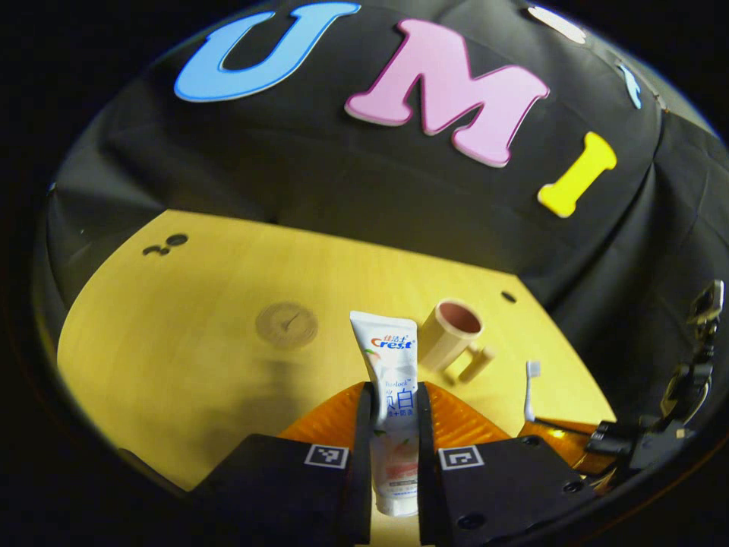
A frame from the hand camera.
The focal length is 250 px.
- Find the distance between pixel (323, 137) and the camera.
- around 372 millimetres
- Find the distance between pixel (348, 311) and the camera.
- around 413 millimetres
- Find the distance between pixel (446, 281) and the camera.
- around 588 millimetres
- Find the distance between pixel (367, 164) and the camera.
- around 425 millimetres
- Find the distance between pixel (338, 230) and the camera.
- around 576 millimetres
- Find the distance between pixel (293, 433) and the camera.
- around 77 millimetres
